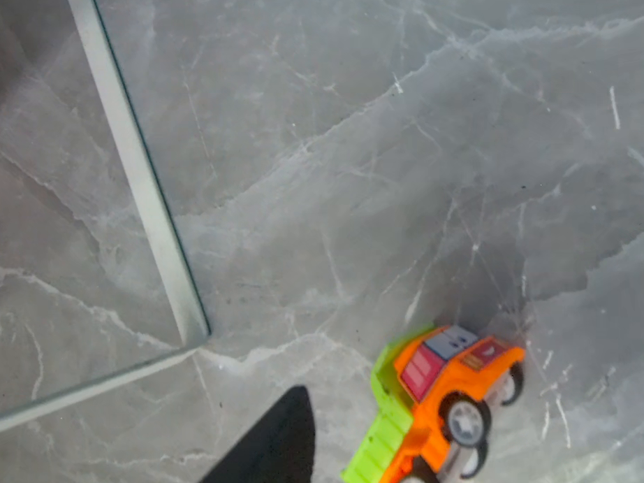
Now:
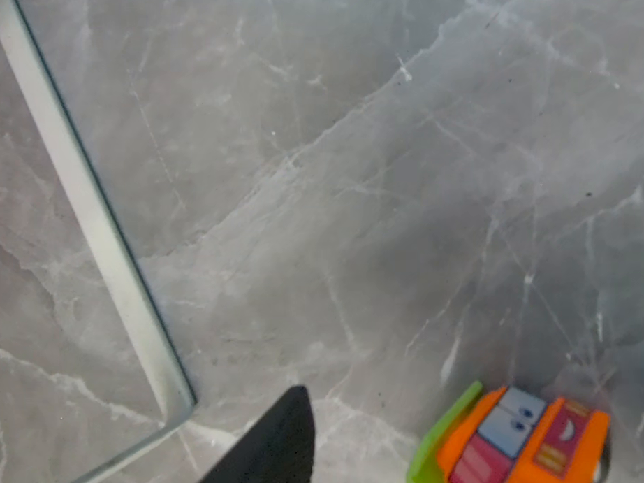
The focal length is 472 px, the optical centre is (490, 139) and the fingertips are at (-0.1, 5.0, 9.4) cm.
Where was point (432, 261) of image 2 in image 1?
[405, 230]
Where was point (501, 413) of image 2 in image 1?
[444, 336]
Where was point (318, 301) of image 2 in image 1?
[316, 257]
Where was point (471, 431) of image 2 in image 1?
[420, 342]
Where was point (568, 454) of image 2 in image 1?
[485, 362]
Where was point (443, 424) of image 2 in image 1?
[401, 341]
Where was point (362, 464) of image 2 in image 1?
[339, 386]
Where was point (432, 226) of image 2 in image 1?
[408, 204]
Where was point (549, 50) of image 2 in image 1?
[503, 80]
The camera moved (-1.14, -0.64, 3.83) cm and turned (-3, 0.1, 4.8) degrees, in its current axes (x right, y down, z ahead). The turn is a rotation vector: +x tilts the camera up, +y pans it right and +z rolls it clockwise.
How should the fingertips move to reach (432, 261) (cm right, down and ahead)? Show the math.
Same point in image 1: (405, 230)
Lens distortion: small
Without the rotation = (405, 230) rotated by (3, -0.1, -4.8) degrees = (412, 211)
Parallax in y = 211 - 261 = -50 px
Pixels from centre = 211 - 139 = 72 px
Depth = (focal length * move down - pixels from centre * move ahead) / parallax = (472 * (-0.64) - 72 * 3.83) / (-50) = (-302.08 - 275.76) / (-50) = -577.84 / (-50) = 11.6 cm
Right of the camera ~ -1.4 cm
Down from the camera ~ 2.8 cm
Offset = (right, down, depth) - fingertips = (-1.4, 2.8, 11.6) - (-0.1, 5.0, 9.4) = (-1.3, -2.2, 2.2) cm
Would closing now pinch that exact spot? no
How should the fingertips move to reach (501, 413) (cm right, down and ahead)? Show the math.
Same point in image 1: (444, 336)
Lens distortion: small
Without the rotation = (444, 336) rotated by (3, -0.1, -4.8) degrees = (459, 311)
Parallax in y = 311 - 413 = -102 px
Pixels from centre = 311 - 139 = 172 px
Depth = (focal length * move down - pixels from centre * move ahead) / parallax = (472 * (-0.64) - 172 * 3.83) / (-102) = (-302.08 - 658.76) / (-102) = -960.84 / (-102) = 9.4 cm
Right of the camera ~ 0.2 cm
Down from the camera ~ 5.1 cm
Offset = (right, down, depth) - fingertips = (0.2, 5.1, 9.4) - (-0.1, 5.0, 9.4) = (0.3, 0.1, 0.0) cm
Would closing now pinch that exact spot? yes
